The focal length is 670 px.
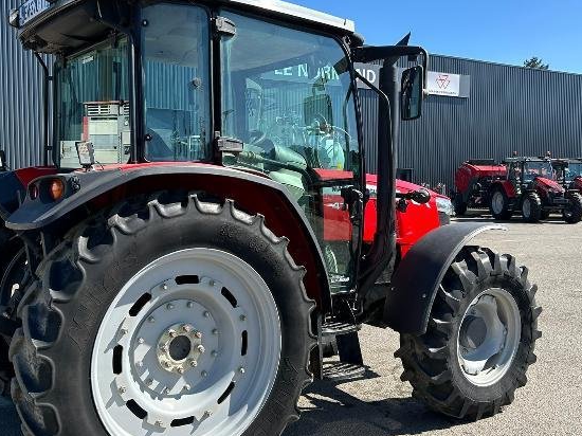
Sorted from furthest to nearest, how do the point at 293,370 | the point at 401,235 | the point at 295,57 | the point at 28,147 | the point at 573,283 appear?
the point at 28,147
the point at 573,283
the point at 401,235
the point at 295,57
the point at 293,370

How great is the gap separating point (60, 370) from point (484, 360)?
9.47ft

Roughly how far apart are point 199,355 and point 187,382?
138 mm

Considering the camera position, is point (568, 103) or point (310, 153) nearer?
point (310, 153)

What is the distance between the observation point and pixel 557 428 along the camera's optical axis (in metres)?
4.16

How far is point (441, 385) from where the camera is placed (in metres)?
4.09

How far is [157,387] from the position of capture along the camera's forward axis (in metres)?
3.02

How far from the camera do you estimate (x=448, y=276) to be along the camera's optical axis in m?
4.25

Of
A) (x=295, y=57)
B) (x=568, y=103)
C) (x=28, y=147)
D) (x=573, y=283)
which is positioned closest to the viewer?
(x=295, y=57)

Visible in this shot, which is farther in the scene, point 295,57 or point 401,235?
point 401,235

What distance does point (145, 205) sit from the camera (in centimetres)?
294

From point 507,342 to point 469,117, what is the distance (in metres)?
28.3

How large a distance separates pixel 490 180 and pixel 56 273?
24545 mm

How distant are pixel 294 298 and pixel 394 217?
1335mm

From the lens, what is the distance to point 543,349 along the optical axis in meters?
6.14

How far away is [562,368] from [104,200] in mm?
4128

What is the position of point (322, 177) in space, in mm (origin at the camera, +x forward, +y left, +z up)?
(4089, -187, 247)

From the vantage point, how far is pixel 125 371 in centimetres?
289

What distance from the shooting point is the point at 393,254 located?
4.34 m

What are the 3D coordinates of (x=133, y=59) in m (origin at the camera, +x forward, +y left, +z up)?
(3.23, 0.76, 0.77)

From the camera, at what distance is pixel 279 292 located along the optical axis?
3.23m

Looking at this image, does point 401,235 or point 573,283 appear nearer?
point 401,235

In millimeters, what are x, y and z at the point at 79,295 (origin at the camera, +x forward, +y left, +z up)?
(2672, 860, -317)
